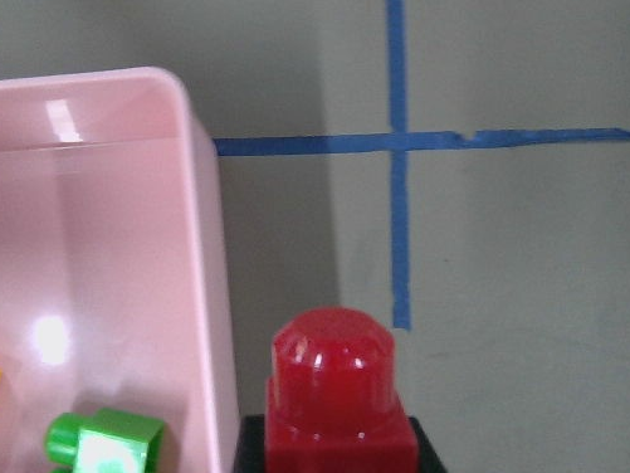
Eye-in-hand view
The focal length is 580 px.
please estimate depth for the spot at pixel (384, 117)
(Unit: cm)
about 32.3 cm

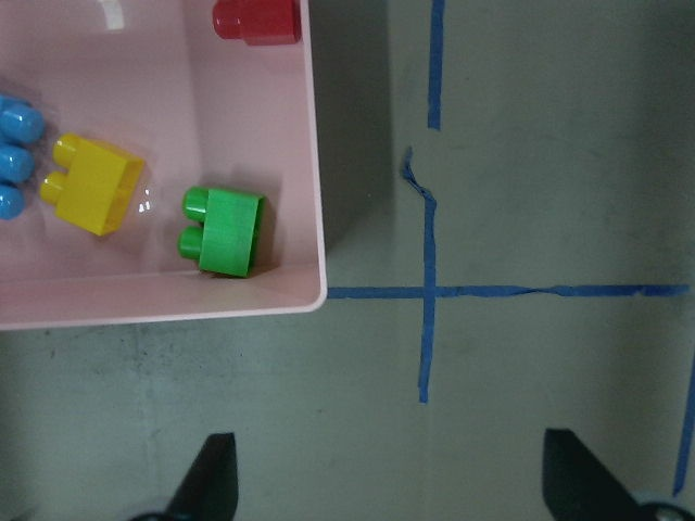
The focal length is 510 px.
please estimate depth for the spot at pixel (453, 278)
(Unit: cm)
about 42.6 cm

